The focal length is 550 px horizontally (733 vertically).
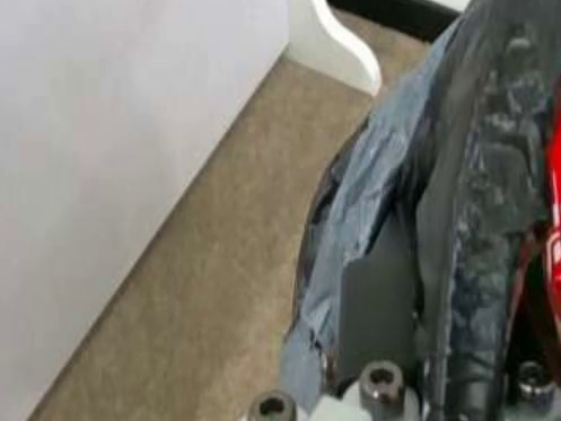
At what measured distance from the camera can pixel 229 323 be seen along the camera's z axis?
0.581 metres

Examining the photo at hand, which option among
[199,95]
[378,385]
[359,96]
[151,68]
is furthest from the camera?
[359,96]

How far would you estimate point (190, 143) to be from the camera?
63.5cm

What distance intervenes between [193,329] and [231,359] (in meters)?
0.049

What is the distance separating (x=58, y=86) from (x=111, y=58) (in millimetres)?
54

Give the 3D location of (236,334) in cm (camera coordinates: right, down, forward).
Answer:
(-4.2, 9.6, 57.5)

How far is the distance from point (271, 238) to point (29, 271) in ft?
0.797

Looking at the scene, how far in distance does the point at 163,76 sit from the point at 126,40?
2.23 inches

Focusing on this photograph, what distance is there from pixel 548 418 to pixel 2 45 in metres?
0.421

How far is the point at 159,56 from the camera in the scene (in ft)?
1.836

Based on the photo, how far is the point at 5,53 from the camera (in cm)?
42.2

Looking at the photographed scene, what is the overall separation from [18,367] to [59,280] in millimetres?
63

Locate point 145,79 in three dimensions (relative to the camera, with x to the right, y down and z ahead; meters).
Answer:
(-0.123, -0.091, 0.549)

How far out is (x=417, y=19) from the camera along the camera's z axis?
78.2cm

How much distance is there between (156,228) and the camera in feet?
2.038

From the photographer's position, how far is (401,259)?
0.353ft

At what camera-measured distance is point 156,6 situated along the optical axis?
1.768ft

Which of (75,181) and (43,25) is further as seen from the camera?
(75,181)

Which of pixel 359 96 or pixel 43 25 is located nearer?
pixel 43 25

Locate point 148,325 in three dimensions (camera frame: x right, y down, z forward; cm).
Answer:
(-13.0, 8.8, 58.4)

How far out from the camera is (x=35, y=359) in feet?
1.697

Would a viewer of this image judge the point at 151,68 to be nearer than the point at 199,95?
Yes

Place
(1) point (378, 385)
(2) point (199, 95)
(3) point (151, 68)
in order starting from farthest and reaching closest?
(2) point (199, 95)
(3) point (151, 68)
(1) point (378, 385)
